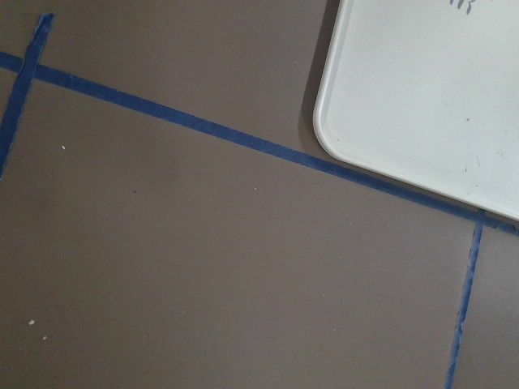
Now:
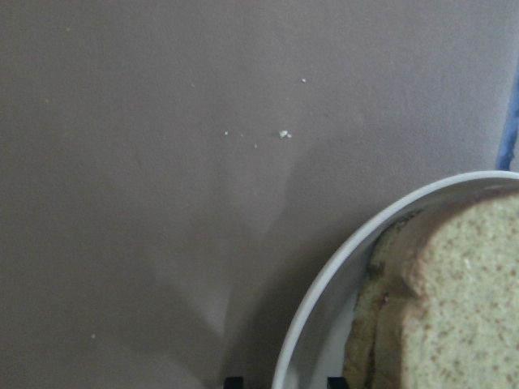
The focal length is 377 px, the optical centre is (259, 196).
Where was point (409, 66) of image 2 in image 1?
[390, 375]
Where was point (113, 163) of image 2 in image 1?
out of view
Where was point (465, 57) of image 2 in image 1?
[420, 364]
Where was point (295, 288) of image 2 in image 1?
out of view
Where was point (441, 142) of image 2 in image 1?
out of view
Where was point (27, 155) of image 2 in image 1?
out of view
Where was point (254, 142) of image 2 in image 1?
out of view
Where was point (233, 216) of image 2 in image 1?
out of view
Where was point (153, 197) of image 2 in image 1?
out of view
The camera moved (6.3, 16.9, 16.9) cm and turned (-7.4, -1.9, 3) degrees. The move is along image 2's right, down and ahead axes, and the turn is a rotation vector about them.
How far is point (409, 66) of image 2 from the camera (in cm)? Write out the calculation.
In image 1: (390, 375)
Lens distortion: small
Corrected for the turn = (390, 375) rotated by (7.4, 1.9, -3) degrees = (405, 313)
Shift in y = 313 − 66 = 247 px
Pixels from centre = 313 − 196 = 117 px
Depth = (focal length × move down − pixels from centre × move ahead) ÷ shift = (377 × 16.9 − 117 × 16.9) ÷ 247 = (6371.3 − 1977.3) ÷ 247 = 4394 ÷ 247 = 17.8 cm
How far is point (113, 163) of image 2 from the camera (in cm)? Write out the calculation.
In image 1: out of view, so can't triangulate
Depth by eye ≈ 14.2 cm
